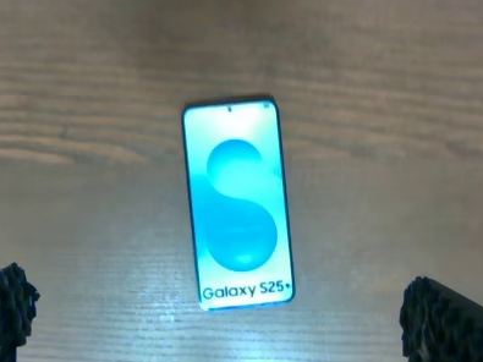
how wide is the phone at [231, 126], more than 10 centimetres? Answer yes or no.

No.

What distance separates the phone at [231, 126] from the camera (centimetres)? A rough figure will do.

30

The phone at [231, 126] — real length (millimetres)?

160

